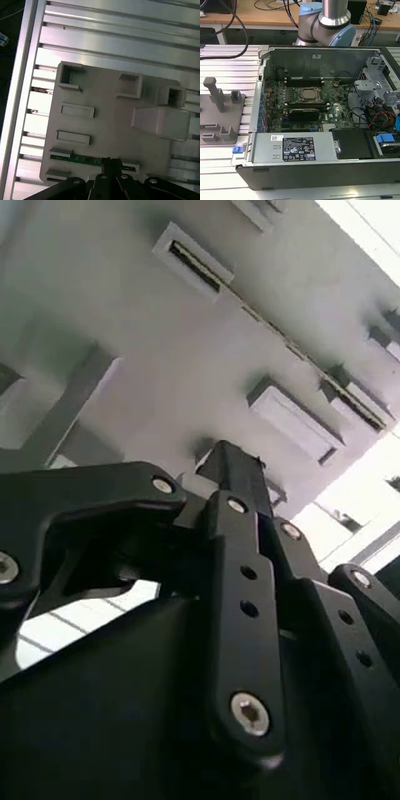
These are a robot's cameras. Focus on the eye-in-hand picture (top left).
Distance (the surface at [99, 57], the grey fixture plate seen at [105, 129]) - 0.13 metres
the grey fixture plate seen at [105, 129] depth value - 0.28 metres
the surface at [87, 77] camera depth - 0.29 metres
real distance the surface at [78, 171] to the surface at [158, 54] - 0.25 metres
depth of the surface at [78, 171] - 0.28 metres
